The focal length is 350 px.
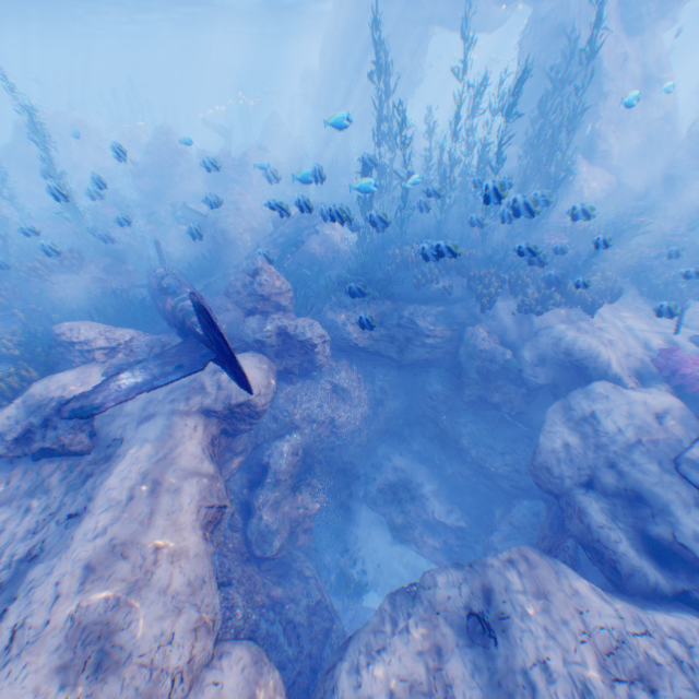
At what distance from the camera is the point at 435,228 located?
15008 millimetres

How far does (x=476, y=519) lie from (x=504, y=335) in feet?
21.0

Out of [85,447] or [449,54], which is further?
[449,54]

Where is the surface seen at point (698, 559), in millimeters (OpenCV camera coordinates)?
(6026, 3631, 6035)

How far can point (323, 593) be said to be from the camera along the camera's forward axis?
9.30m

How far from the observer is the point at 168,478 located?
20.1 ft

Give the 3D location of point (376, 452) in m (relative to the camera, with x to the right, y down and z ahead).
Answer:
(1.07, 4.15, 14.04)

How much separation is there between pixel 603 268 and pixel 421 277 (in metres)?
6.29

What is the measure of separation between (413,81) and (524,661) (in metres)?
37.6

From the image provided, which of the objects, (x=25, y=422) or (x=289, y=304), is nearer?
(x=25, y=422)

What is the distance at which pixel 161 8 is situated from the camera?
102 ft

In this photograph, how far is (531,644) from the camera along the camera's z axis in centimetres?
522

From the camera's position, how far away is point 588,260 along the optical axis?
14023 mm

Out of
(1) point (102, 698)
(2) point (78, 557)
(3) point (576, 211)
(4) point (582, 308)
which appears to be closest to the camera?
(1) point (102, 698)

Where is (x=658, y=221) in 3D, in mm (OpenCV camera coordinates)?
(14249, -5927, 16141)

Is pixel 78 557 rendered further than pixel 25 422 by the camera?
No

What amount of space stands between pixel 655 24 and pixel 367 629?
1174 inches

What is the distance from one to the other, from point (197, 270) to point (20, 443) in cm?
1027

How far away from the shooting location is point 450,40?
5578 centimetres

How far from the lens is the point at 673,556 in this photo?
6402 millimetres

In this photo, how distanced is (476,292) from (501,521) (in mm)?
7027

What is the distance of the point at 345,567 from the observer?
47.4 ft

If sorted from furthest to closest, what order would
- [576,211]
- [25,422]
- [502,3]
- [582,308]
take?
[502,3]
[582,308]
[576,211]
[25,422]
